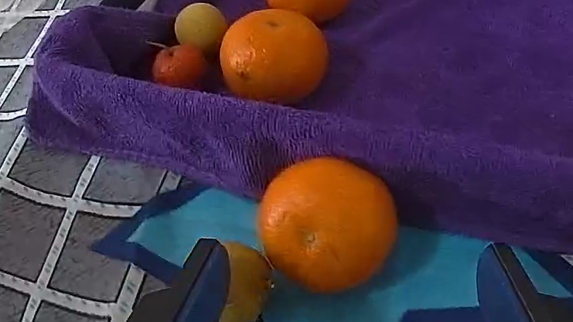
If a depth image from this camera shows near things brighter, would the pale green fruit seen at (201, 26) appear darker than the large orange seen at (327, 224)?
yes
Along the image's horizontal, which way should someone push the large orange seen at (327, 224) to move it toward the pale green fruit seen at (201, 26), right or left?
left
